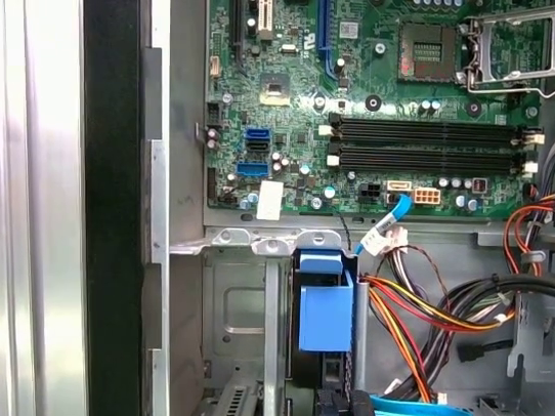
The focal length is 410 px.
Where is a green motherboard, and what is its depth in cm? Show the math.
Pixel: (336, 97)
Endpoints: (207, 104), (538, 109)
Apparent size = sqrt((538 - 207)**2 + (109 - 104)**2) = 331 px
Real size ~ 24.2 cm
Depth = focal length * real size / apparent size = 410 * 24.2 / 331 = 30.0 cm
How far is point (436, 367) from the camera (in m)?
0.257
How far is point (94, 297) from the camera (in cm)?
14.1
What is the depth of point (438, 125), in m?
0.291
